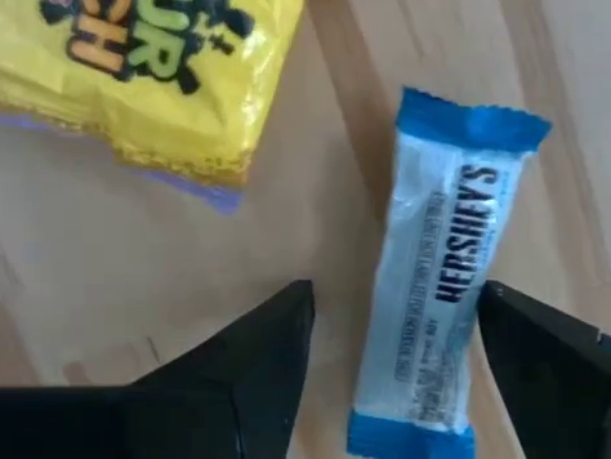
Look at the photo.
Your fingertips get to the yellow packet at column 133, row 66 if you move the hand 5.2 centimeters left, 5.7 centimeters up and 1.4 centimeters back.
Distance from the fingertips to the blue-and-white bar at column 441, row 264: 1.9 centimeters.
